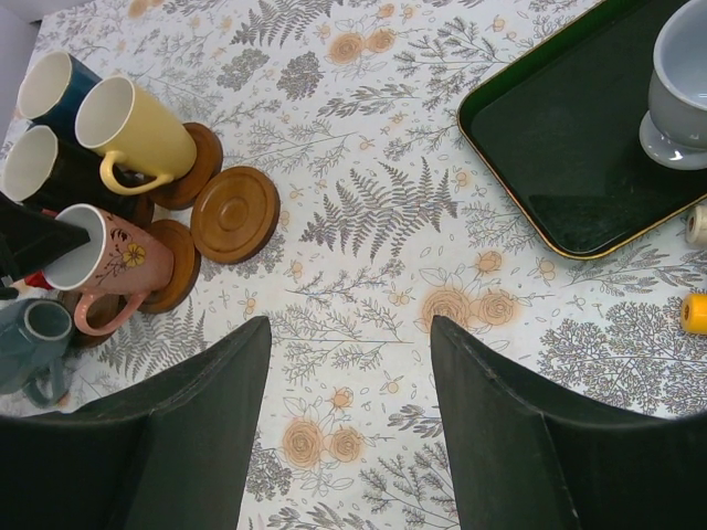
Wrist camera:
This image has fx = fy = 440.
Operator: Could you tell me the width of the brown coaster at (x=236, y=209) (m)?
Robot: 0.108 metres.
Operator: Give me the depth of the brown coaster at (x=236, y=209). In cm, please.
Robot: 46.9 centimetres.
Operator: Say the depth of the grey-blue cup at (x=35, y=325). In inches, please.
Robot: 17.8 inches.
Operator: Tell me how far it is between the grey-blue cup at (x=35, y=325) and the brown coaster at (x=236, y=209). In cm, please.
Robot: 24.4 centimetres.
